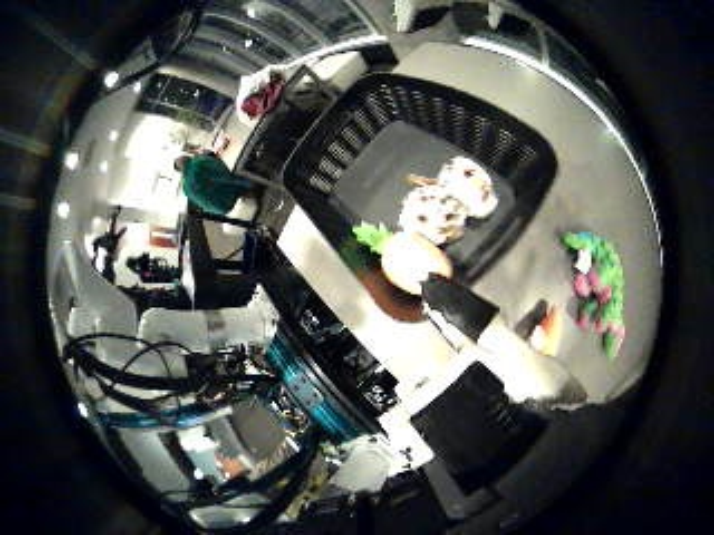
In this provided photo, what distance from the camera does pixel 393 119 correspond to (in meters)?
0.319

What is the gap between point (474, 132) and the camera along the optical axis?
18.5 centimetres

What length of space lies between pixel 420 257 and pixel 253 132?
138.7cm

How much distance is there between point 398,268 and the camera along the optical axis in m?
0.227

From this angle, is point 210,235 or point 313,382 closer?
point 313,382

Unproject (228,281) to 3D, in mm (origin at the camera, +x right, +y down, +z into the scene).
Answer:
(-476, 71, 537)

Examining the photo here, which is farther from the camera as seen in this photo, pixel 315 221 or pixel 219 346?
pixel 219 346

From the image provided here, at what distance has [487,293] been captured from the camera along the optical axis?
0.233 meters

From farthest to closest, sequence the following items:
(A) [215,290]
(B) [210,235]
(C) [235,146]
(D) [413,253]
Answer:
(B) [210,235] → (C) [235,146] → (A) [215,290] → (D) [413,253]

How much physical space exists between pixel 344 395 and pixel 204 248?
837mm

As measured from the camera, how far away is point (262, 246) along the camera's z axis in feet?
4.013

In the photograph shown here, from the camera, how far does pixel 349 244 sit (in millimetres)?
273

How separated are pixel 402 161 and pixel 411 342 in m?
0.368

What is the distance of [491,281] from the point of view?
230 millimetres

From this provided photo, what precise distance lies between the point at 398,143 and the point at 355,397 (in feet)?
1.896

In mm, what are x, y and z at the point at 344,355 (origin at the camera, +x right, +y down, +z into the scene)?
(-50, 444, 741)

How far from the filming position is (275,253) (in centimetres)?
121.3

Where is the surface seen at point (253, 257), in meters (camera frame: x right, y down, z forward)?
(-0.795, -0.044, 1.187)

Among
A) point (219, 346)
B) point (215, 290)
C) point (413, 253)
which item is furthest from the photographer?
point (215, 290)

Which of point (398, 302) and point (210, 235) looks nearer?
point (398, 302)

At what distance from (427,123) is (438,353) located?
1.475ft

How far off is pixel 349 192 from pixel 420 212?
21.4 cm

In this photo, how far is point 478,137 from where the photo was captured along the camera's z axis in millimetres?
186
